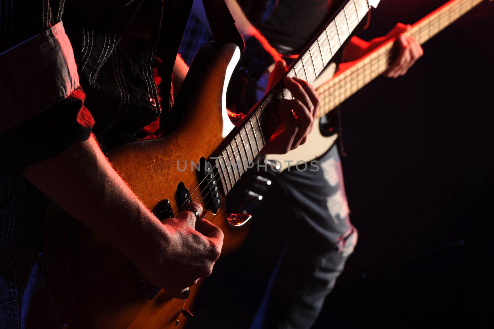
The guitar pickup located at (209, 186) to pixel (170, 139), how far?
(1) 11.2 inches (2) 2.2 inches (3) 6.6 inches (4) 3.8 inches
4
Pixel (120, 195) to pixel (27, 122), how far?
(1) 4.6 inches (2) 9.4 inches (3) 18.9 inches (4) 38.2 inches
1
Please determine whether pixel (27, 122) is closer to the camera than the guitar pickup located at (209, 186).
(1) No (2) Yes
2
